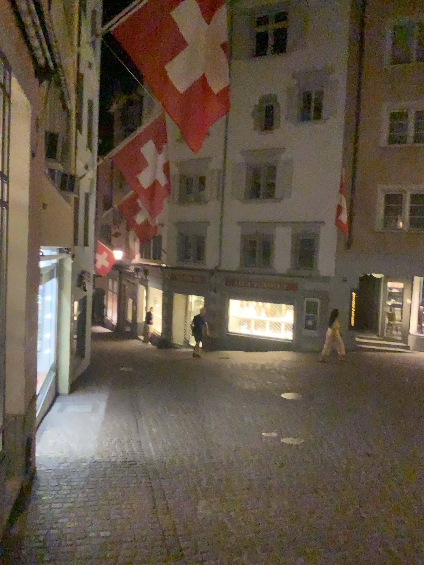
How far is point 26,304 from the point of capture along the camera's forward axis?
4379mm

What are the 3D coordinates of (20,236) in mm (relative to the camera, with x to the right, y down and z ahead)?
(-1677, -352, 4145)

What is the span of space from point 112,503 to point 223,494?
3.21 ft

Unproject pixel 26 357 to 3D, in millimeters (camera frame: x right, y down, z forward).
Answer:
(-1705, 751, 4367)

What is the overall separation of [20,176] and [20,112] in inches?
24.0

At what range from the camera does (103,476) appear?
184 inches

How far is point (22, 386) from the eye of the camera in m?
4.16

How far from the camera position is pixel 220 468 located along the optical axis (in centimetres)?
494

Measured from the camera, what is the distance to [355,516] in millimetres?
3842

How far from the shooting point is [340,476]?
4715mm

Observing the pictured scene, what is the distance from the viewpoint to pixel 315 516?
3.84 metres

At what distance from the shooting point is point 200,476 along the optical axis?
4.70m

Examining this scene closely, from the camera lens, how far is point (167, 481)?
15.1 ft

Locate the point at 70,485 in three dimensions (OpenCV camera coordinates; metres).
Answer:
(-1.32, 1.97, 4.44)
